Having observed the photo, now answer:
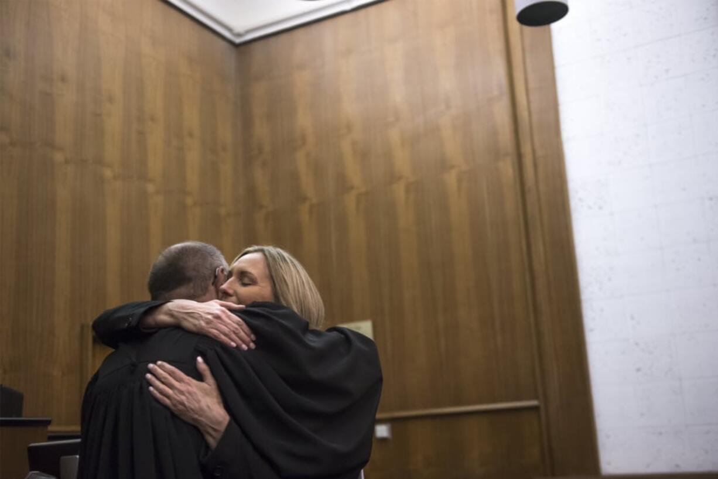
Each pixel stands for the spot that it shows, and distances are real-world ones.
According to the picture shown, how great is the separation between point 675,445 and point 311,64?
4.55m

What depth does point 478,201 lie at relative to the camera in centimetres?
688

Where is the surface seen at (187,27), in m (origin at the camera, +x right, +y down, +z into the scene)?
(-1.57, -1.93, 7.62)

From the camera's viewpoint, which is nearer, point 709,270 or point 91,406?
point 91,406

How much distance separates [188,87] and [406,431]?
357cm

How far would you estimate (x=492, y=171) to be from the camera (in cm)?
687

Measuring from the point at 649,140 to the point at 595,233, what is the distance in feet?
2.67

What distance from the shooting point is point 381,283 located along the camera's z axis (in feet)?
23.4

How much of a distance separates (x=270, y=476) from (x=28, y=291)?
13.0ft

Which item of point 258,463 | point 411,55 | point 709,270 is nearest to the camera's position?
point 258,463

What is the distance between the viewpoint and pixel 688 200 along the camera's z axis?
6.19 meters

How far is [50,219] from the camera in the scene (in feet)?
19.4

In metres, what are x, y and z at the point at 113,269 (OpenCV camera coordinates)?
(-1.86, 0.22, 6.36)

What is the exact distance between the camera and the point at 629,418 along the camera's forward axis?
6.11 m

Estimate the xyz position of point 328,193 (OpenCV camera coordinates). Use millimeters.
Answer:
(-272, -415, 7539)

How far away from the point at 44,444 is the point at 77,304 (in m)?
3.16

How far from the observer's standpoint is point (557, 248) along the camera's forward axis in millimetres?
6484

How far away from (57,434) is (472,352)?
3150mm

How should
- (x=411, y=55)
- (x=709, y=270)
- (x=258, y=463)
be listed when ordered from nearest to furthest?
1. (x=258, y=463)
2. (x=709, y=270)
3. (x=411, y=55)

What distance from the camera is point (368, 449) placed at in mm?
2480

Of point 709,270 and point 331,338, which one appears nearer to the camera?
point 331,338

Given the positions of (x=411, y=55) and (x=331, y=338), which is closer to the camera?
(x=331, y=338)

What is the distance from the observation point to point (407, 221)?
7.13 metres
